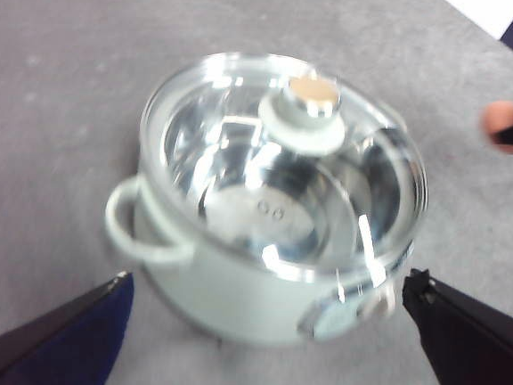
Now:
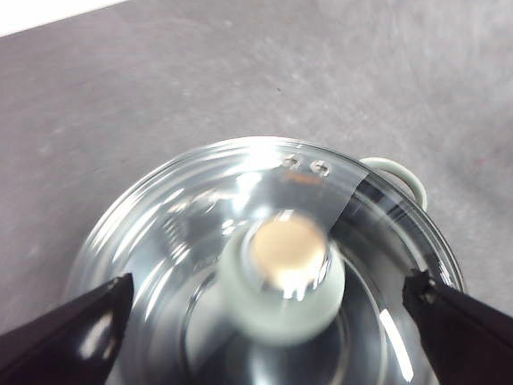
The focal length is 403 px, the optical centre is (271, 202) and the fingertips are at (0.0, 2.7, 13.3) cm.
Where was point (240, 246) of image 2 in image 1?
[279, 94]
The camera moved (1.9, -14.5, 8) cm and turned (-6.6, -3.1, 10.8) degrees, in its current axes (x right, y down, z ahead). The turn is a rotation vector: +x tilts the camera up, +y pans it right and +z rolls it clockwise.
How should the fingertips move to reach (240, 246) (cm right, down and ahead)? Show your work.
Same point in image 1: (279, 94)
Lens distortion: small
With the camera's turn undone = (279, 94) rotated by (6.6, 3.1, -10.8) degrees = (276, 41)
Disparity in y = 41 - 246 = -205 px
Pixels from centre = 41 - 202 = -161 px
Depth = (focal length × move down - pixels from centre × move ahead) / disparity = (403 × (-14.5) - (-161) × 8) / (-205) = (-5843.5 - (-1288)) / (-205) = -4555.5 / (-205) = 22.2 cm
Right of the camera = (x - centre x) × depth / focal length = (240 - 271) × 22.2 / 403 = -1.7 cm
Down from the camera = (y - centre y) × depth / focal length = (246 - 202) × 22.2 / 403 = 2.4 cm
From the fingertips = (right, down, depth) - fingertips = (-1.7, 2.4, 22.2) - (0.0, 2.7, 13.3) = (-1.7, -0.3, 8.9) cm
If I closed now, would that point be between the fingertips? no
